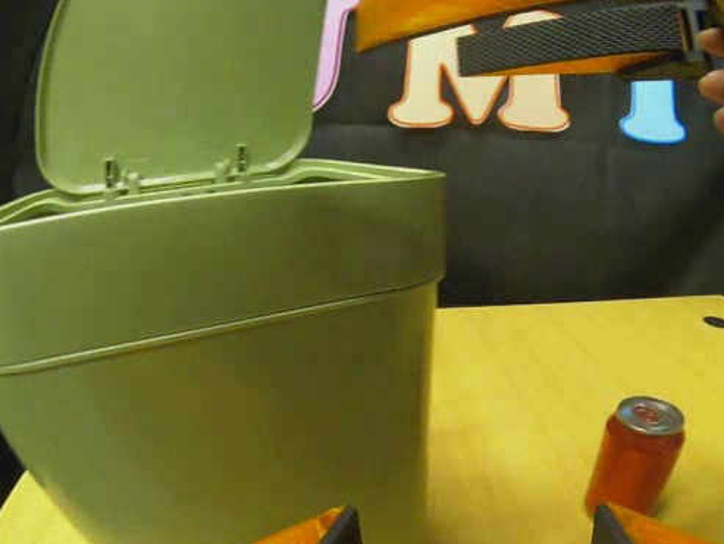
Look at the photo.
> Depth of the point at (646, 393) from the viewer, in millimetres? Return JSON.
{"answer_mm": 448}
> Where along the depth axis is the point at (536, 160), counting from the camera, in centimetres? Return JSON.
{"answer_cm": 79.2}
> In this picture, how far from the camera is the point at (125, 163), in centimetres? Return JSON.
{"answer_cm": 27.1}
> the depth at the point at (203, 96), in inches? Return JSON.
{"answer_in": 11.0}
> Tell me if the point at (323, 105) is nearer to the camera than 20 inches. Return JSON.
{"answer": false}
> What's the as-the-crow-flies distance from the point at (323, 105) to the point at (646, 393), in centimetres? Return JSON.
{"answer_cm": 69.4}
